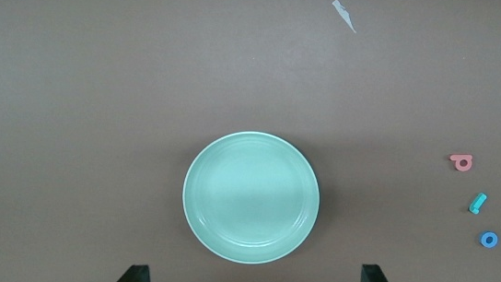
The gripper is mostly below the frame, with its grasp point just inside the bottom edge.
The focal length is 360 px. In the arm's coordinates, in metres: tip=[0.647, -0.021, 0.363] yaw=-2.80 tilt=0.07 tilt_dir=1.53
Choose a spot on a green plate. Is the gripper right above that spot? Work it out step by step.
Green plate: at (250, 197)
Spot straight below the gripper: (278, 143)
Error right in the picture ≈ -0.043 m
Error up in the picture ≈ -0.083 m
Picture right, in the arm's axes = (cos(yaw), sin(yaw)) = (cos(-2.80), sin(-2.80)) = (-0.942, -0.335)
Picture up, in the arm's axes = (-sin(yaw), cos(yaw)) = (0.335, -0.942)
Move = error right * picture right + error up * picture up = -0.043 * (-0.942, -0.335) + (-0.083) * (0.335, -0.942) = (0.013, 0.093) m
Goal = tip + move = (0.647, -0.021) + (0.013, 0.093) = (0.660, 0.072) m
Length of the move = sqrt(0.013^2 + 0.093^2) = 0.094 m
Lined up (within 0.02 m)? 0.094 >= 0.02, so no
